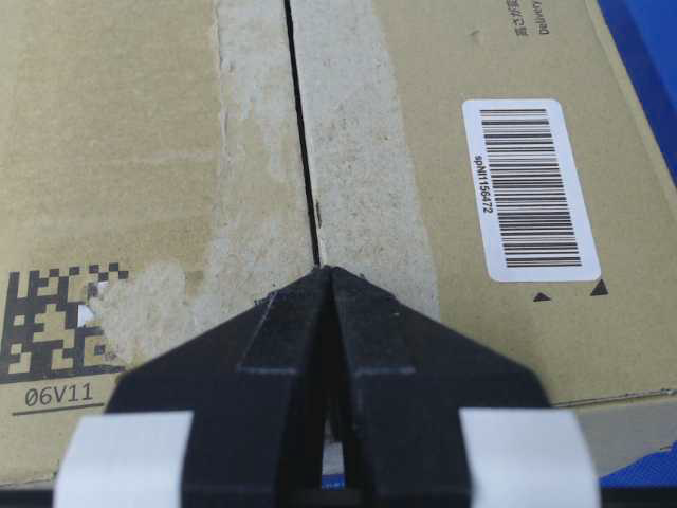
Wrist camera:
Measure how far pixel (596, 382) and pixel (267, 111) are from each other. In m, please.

0.117m

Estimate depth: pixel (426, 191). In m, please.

0.189m

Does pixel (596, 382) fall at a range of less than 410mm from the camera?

yep

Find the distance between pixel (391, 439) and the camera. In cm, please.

8.3cm

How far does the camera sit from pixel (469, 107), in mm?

204mm

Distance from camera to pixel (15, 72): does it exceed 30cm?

nope

